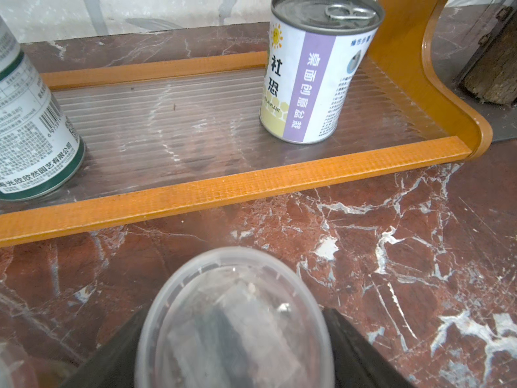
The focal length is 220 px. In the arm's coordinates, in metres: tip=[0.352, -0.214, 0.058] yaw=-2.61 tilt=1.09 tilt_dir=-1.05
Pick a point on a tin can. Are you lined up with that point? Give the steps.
Tin can: at (322, 33)
Where the gripper would land, going straight down: (232, 333)
Offset right in the image ≈ 0.051 m
Offset up in the image ≈ 0.137 m
Image right, in the arm's axes = (cos(yaw), sin(yaw)) = (cos(-2.61), sin(-2.61)) = (-0.862, -0.507)
Image up, in the arm's axes = (-sin(yaw), cos(yaw)) = (0.507, -0.862)
Move = offset right * image right + offset up * image up = 0.051 * (-0.862, -0.507) + 0.137 * (0.507, -0.862) = (0.025, -0.144) m
Goal = tip + move = (0.352, -0.214) + (0.025, -0.144) = (0.377, -0.358) m
Length of the move = sqrt(0.025^2 + (-0.144)^2) = 0.146 m
Lined up (within 0.02 m)? 0.146 >= 0.02, so no
